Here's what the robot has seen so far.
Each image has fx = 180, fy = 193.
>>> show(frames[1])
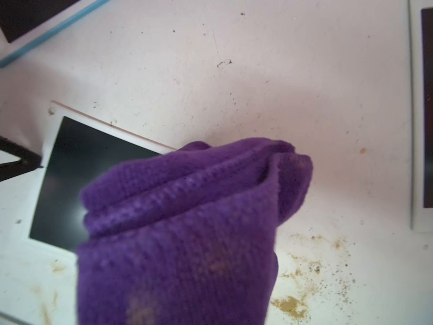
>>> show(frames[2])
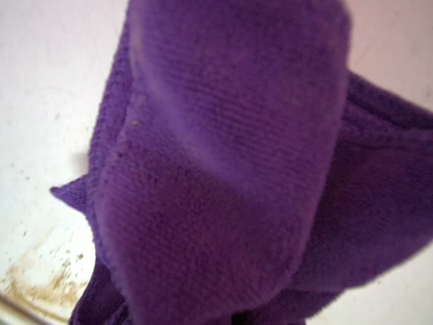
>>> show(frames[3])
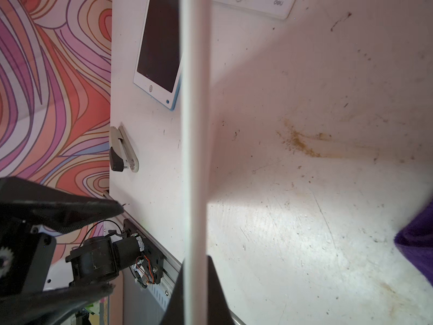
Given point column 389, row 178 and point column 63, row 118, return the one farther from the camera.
Point column 63, row 118.
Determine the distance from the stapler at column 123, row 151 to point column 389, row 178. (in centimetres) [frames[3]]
Approx. 50.1 cm.
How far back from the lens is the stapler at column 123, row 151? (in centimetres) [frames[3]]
Approx. 46.9 cm.
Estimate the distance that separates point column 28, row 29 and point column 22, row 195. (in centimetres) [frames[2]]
Approx. 9.4 cm.
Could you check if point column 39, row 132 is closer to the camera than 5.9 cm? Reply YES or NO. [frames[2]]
NO.
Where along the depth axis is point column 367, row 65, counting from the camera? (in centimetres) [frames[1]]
Approx. 22.9 cm.
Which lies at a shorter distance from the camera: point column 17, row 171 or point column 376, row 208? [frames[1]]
Point column 17, row 171.
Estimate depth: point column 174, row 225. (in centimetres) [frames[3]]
Approx. 36.4 cm.
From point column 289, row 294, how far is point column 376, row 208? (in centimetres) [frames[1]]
Approx. 14.1 cm.
